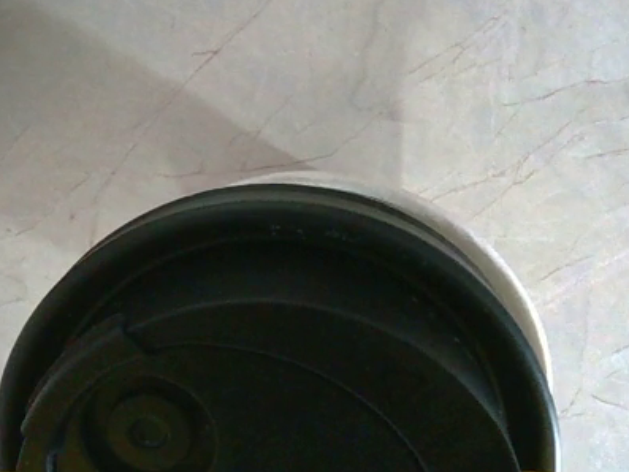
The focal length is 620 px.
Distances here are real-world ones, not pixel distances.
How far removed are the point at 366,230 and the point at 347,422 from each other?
0.080ft

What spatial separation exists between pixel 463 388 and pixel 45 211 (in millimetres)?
184

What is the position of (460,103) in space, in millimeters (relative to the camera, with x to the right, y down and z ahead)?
(47, -43, 211)

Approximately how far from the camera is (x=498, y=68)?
20.9cm

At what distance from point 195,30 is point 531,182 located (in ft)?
0.402

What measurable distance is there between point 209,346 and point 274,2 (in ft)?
0.513

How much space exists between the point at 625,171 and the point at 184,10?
15.5cm

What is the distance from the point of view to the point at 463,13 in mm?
205

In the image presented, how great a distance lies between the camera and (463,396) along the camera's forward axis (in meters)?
0.075

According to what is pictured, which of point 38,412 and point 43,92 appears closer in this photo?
point 38,412

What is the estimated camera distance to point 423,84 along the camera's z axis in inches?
8.25

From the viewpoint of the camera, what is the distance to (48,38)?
205mm

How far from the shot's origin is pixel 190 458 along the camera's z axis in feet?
0.263

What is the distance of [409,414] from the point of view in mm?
76

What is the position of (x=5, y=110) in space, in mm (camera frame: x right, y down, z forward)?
(-107, -44, 209)

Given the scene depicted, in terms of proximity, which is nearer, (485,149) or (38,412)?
(38,412)

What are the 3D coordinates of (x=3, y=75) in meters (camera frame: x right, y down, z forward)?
(-0.106, -0.055, 0.207)

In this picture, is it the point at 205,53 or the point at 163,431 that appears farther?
the point at 205,53

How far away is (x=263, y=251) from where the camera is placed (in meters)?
0.082

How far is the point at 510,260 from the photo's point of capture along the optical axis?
22.2 cm

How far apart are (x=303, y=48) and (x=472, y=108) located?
59 millimetres
